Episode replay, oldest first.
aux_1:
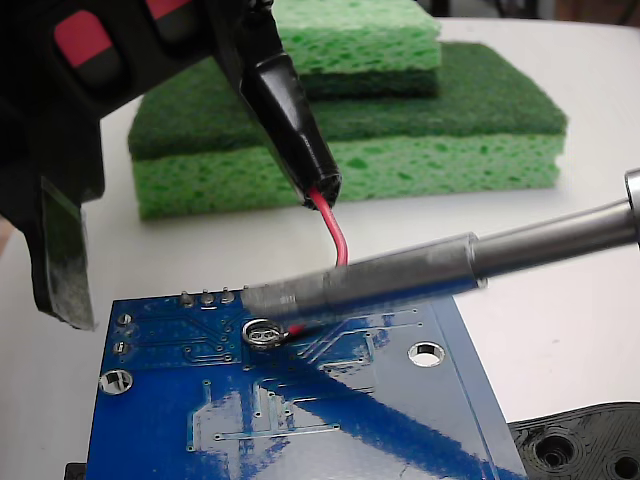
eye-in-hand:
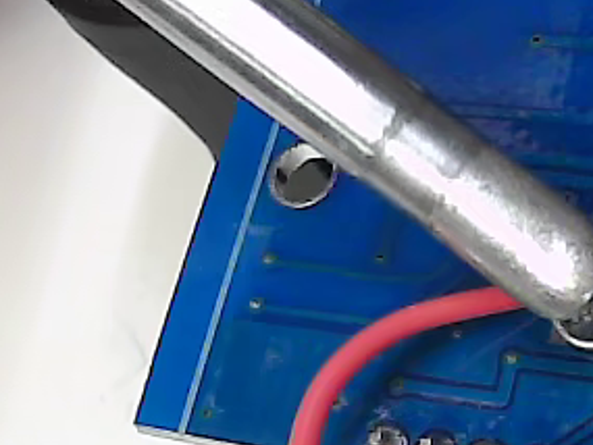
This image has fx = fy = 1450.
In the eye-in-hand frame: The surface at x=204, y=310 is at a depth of 15.1 cm.
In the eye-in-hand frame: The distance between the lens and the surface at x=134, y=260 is 25.8 cm.
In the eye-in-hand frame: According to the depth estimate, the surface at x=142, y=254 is 25.8 cm from the camera.
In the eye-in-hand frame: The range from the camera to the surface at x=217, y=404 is 14.6 cm.
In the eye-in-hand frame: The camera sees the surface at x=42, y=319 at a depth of 26.1 cm.
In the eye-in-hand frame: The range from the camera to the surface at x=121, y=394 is 24.6 cm.
